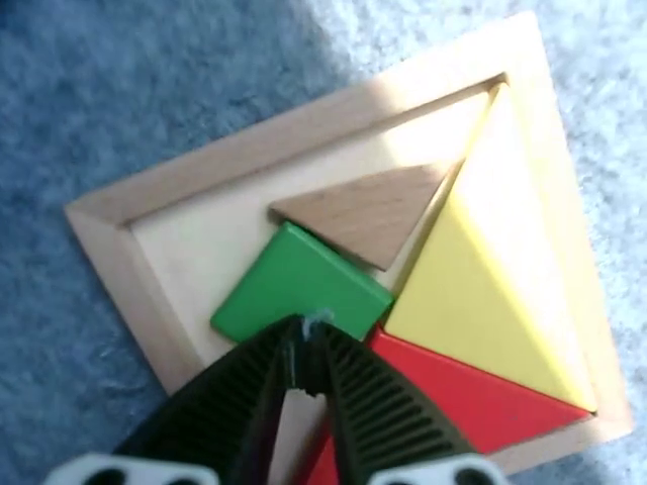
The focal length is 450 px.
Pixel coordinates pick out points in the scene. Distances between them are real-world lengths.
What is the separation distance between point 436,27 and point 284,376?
0.092m

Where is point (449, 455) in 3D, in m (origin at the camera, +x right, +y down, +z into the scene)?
(0.020, 0.036, 0.078)

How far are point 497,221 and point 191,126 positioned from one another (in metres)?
0.082

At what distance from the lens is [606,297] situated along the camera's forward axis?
0.132 meters

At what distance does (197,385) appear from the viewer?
0.308 feet

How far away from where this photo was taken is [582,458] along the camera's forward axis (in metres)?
0.146

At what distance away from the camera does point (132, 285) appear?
120 millimetres

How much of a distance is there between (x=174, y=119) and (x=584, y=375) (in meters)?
0.132

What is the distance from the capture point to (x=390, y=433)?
0.274 ft

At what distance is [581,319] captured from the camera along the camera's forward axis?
0.419ft

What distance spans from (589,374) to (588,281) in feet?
0.090

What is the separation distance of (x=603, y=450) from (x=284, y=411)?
10.2cm

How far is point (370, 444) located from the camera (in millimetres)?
81

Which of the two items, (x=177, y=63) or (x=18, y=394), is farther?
(x=18, y=394)

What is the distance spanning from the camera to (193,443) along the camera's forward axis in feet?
0.263

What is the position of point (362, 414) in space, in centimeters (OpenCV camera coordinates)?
(0.5, 3.4, 9.0)

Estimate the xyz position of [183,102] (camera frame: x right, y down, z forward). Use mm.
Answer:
(-38, -35, 114)

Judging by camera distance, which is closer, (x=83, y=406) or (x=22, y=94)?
(x=22, y=94)

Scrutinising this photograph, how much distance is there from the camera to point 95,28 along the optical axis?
4.27 inches
